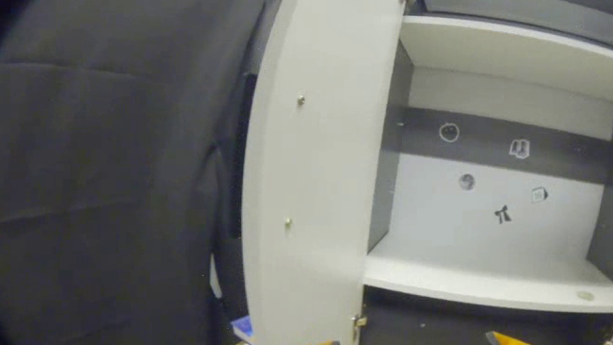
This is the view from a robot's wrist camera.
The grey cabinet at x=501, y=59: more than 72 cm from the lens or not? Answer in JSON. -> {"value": false}
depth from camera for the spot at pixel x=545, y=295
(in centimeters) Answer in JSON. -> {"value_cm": 32.7}
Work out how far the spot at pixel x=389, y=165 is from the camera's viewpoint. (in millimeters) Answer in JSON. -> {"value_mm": 585}
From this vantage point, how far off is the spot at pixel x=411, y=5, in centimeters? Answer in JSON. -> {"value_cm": 41.6}
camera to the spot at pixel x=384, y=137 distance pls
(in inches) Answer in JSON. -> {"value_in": 20.2}
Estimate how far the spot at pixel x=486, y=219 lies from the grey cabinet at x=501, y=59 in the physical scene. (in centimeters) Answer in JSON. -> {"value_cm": 40.1}
